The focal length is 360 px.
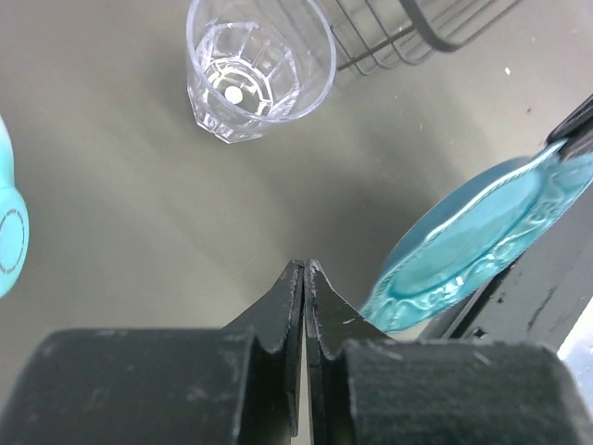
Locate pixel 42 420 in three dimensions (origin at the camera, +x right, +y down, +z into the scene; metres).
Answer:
(-0.022, 0.016, 0.030)

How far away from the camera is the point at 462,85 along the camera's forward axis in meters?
0.366

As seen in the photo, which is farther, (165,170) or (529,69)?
(529,69)

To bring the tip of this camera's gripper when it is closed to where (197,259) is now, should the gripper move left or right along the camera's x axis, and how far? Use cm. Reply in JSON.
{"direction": "left", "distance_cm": 7.6}

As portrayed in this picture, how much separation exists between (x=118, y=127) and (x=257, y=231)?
0.121 meters

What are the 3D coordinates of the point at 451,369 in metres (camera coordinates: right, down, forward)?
(0.013, 0.013, 0.032)

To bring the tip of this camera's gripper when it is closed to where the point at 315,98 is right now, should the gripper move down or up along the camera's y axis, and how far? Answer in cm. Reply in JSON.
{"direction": "up", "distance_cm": 9.0}

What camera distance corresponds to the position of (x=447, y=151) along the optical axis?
0.356m

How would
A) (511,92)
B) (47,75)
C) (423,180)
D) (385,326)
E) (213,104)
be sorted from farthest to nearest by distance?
(511,92) > (423,180) > (385,326) > (47,75) > (213,104)

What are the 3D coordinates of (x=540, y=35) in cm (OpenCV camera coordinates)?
(27.8, -21.7, 41.5)

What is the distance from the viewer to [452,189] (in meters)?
0.358

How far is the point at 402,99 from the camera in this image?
0.337 meters

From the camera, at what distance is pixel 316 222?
0.984ft

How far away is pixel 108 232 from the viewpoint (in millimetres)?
241

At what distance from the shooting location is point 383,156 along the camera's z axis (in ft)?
1.073

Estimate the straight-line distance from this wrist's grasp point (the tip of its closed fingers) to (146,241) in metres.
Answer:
0.148

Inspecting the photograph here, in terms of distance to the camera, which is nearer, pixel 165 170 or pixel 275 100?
pixel 165 170

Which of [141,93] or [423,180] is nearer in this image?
[141,93]

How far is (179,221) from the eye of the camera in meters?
0.259

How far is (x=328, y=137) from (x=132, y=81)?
154 mm

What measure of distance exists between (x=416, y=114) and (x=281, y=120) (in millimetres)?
194

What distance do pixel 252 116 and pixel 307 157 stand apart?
0.106 m

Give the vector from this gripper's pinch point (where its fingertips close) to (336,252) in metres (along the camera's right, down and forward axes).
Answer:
(0.029, 0.006, 0.157)

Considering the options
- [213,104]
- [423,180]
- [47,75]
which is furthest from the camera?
[423,180]

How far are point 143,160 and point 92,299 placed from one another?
0.099 m

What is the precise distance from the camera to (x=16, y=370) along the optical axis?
0.220 m
